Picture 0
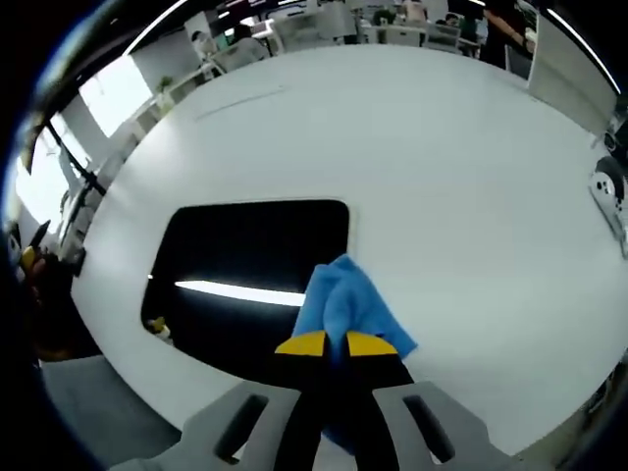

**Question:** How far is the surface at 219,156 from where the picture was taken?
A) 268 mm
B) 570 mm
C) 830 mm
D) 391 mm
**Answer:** A)

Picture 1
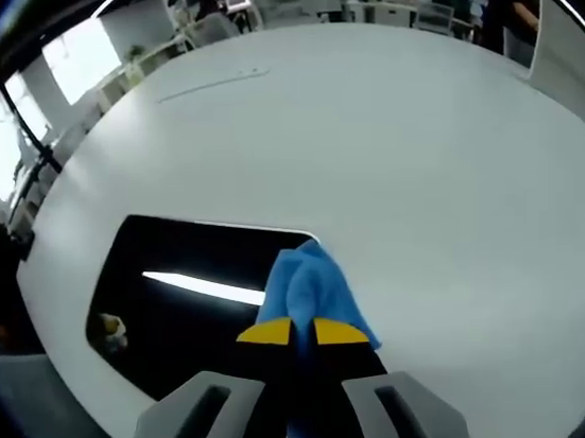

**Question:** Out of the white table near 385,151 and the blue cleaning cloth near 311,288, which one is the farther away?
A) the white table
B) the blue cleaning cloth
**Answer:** A)

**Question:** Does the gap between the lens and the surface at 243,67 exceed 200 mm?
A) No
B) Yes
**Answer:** B)

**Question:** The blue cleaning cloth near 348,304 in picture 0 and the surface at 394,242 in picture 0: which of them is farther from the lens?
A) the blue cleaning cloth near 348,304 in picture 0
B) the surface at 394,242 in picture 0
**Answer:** B)

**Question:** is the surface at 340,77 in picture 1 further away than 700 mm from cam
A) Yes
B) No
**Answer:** B)

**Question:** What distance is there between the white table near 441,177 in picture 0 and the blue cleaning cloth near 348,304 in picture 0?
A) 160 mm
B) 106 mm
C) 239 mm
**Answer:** A)

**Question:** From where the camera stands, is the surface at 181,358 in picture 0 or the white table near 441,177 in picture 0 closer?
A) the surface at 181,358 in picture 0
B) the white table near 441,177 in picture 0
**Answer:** A)

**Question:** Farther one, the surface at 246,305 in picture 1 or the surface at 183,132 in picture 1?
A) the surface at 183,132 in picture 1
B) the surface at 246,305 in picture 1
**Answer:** A)

